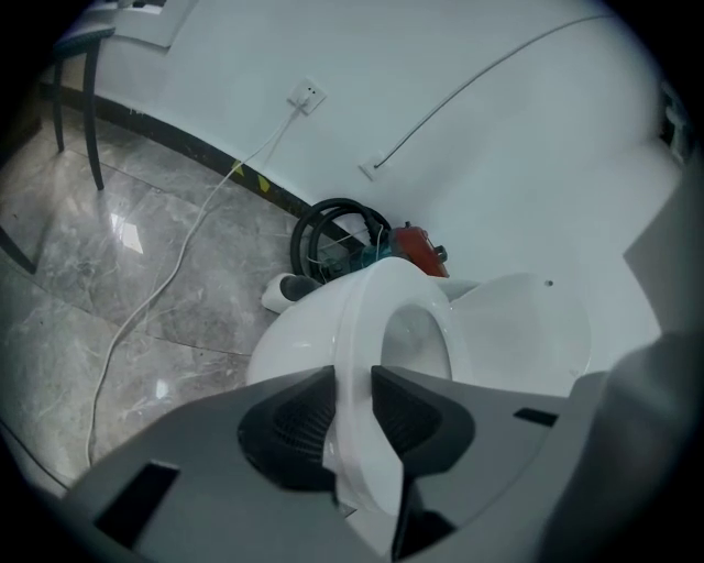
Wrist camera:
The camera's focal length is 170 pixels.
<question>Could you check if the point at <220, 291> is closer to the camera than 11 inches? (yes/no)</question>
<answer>no</answer>
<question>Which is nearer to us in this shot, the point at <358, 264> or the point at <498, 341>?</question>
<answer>The point at <498, 341> is closest.</answer>
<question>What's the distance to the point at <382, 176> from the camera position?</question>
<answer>Its depth is about 23.2 inches.</answer>
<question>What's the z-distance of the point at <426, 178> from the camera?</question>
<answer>Around 23.5 inches.</answer>
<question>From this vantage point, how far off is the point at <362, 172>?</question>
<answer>Roughly 22.4 inches.</answer>
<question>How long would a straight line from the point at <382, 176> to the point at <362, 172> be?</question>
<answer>Just about 3.3 inches.</answer>
